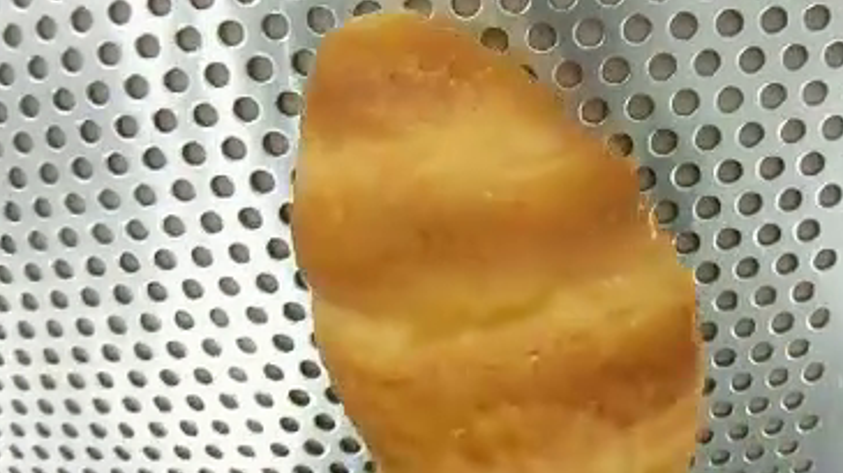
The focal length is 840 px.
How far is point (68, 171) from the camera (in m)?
0.147
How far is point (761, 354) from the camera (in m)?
0.172
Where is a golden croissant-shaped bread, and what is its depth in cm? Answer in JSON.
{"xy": [506, 321], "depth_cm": 10.0}
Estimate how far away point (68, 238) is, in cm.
15.5
